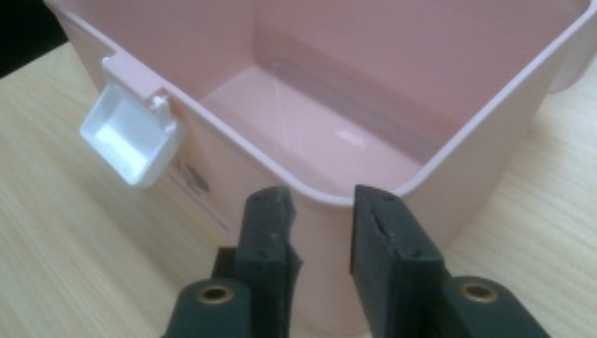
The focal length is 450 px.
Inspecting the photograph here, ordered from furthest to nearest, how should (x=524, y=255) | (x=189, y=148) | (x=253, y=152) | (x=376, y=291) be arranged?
(x=524, y=255)
(x=189, y=148)
(x=253, y=152)
(x=376, y=291)

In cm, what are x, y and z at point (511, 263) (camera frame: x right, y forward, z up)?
(11.7, 24.7, -5.2)

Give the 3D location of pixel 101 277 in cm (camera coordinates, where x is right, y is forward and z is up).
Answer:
(-11.7, 25.6, -6.4)

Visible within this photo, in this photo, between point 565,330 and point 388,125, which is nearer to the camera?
point 565,330

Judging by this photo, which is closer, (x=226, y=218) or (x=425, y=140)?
(x=226, y=218)

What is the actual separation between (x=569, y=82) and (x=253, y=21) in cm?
23.0

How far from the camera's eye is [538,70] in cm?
16.1

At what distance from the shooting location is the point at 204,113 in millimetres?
150

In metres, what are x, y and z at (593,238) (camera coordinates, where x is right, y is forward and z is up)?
(0.165, 0.254, -0.039)

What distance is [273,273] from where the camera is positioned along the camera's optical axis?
72mm

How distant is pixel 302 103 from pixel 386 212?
0.253 meters

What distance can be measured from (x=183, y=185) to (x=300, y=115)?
114 millimetres

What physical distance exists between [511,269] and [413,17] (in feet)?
0.498

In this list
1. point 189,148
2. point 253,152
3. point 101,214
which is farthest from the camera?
point 101,214

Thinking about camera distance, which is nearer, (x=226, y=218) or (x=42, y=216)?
(x=226, y=218)

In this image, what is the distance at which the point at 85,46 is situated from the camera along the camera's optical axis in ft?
0.698

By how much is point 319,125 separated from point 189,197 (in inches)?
4.34

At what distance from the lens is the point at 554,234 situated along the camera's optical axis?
0.256 meters

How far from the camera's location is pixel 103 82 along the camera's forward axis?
0.783 ft

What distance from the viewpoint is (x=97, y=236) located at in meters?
0.274

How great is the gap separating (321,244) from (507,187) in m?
0.185

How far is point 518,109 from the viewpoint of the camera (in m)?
0.176

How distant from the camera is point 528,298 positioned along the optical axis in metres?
0.234
